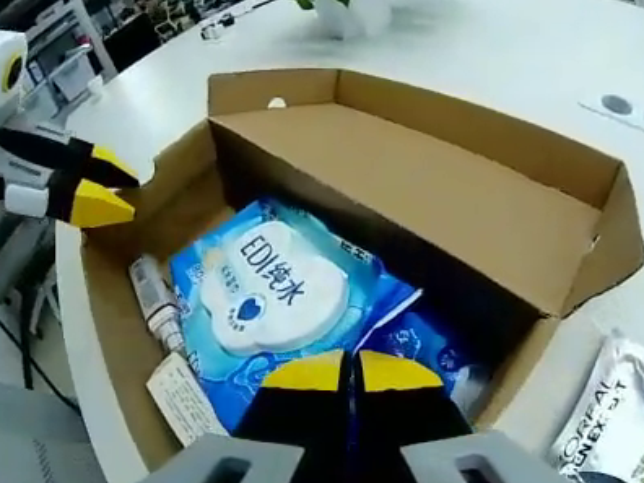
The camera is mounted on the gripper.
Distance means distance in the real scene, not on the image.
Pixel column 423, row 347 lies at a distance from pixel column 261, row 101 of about 0.261 meters.
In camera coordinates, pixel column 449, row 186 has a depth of 0.186 meters.
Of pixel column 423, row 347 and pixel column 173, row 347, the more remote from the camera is pixel column 173, row 347.
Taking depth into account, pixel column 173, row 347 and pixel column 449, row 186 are 0.212 meters apart.
